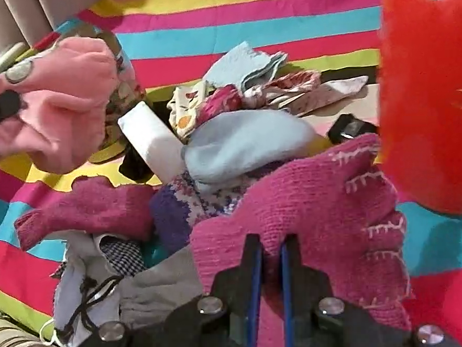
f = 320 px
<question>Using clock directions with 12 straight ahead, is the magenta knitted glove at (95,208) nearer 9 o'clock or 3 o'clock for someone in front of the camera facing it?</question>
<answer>3 o'clock</answer>
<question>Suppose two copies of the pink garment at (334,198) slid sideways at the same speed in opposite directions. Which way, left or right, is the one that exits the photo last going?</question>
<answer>left</answer>
